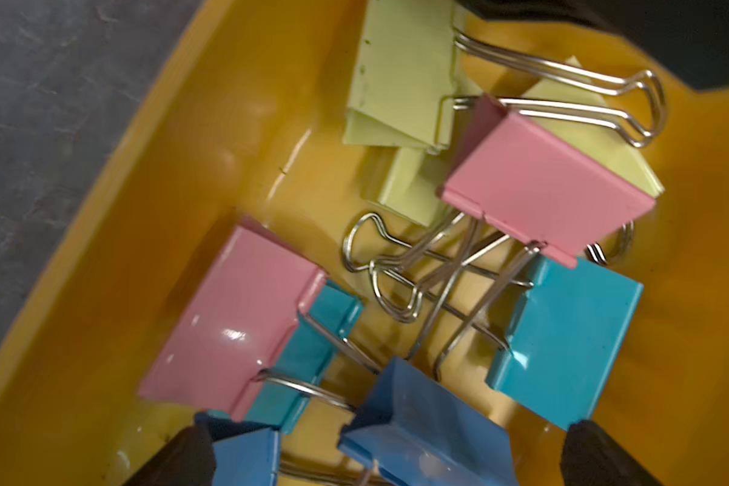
To come at the blue clip near 572,314 from its side facing away from the gripper, should you approach it from its right or left, in the camera's view?
right
If only the right half of the picture were kept, would the blue clip near 572,314 be cropped out?
no
